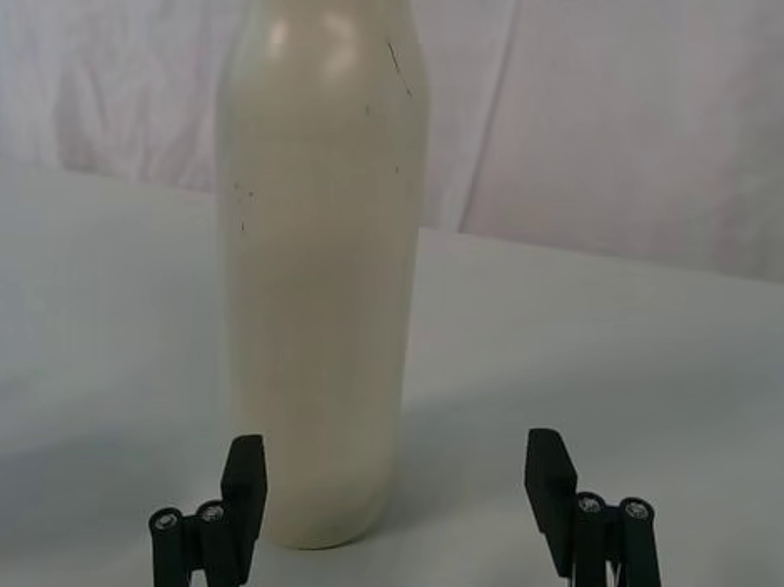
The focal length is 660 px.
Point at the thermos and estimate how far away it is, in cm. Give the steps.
Location: (319, 247)
Edges: (217, 198), (422, 198)
Apparent size = 422 - 217 = 205 px
Physical size ≈ 6.0 cm
Distance from the camera = focal length × physical size / apparent size = 660 × 6.0 / 205 = 19.3 cm
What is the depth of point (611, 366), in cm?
36.4
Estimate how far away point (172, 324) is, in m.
0.381
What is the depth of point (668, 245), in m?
0.544
